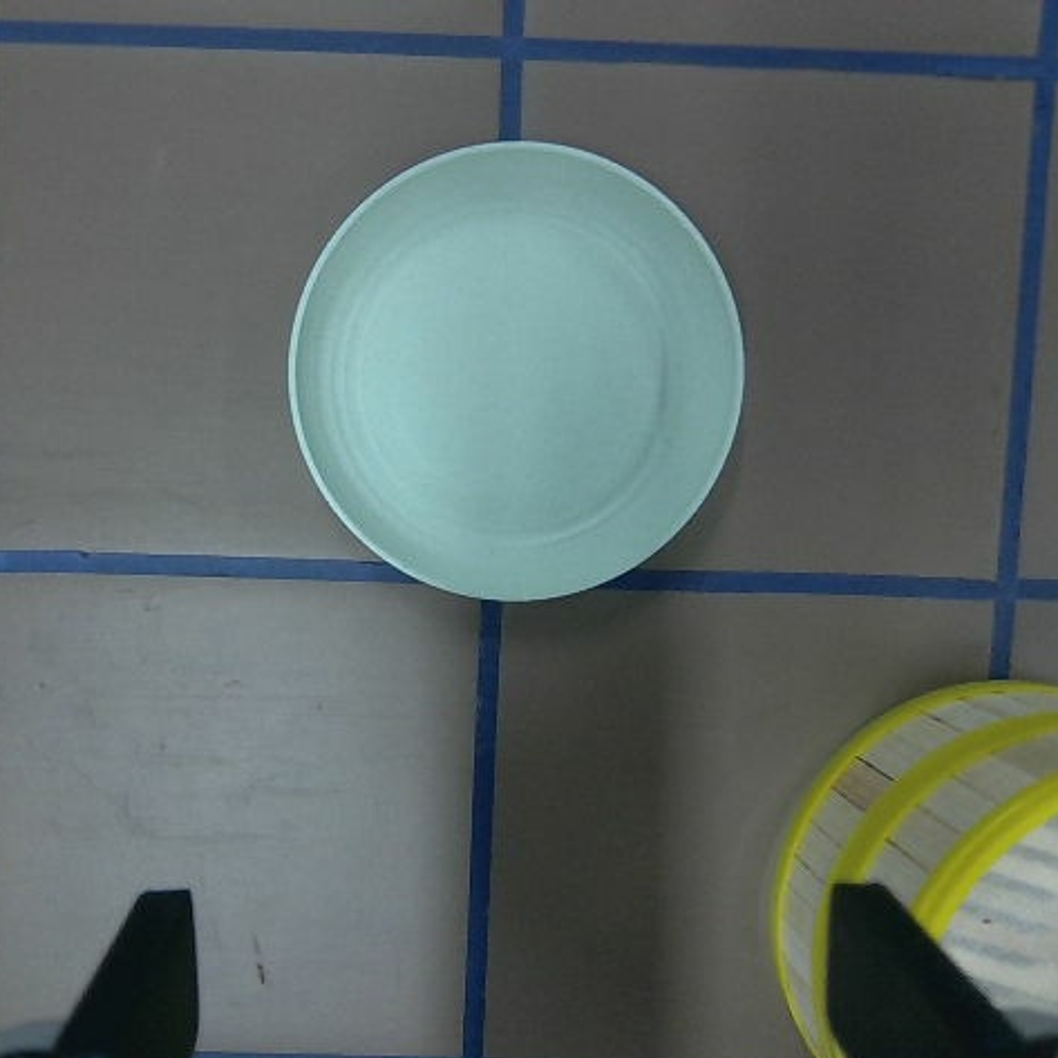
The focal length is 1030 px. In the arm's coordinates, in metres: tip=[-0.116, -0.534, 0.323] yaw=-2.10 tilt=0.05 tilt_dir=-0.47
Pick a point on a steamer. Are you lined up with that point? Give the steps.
Steamer: pixel (953, 875)
Where the gripper would land: (453, 623)
Offset right in the picture ~ 0.176 m
Offset up in the picture ~ -0.078 m
Picture right, in the arm's axes = (cos(yaw), sin(yaw)) = (cos(-2.10), sin(-2.10)) = (-0.505, -0.863)
Picture up, in the arm's axes = (-sin(yaw), cos(yaw)) = (0.863, -0.505)
Move = offset right * picture right + offset up * picture up = 0.176 * (-0.505, -0.863) + (-0.078) * (0.863, -0.505) = (-0.156, -0.112) m
Target = tip + move = (-0.116, -0.534) + (-0.156, -0.112) = (-0.272, -0.646) m
Distance to move = sqrt((-0.156)**2 + (-0.112)**2) = 0.192 m
Lined up (within 0.02 m)? 0.192 >= 0.02, so no
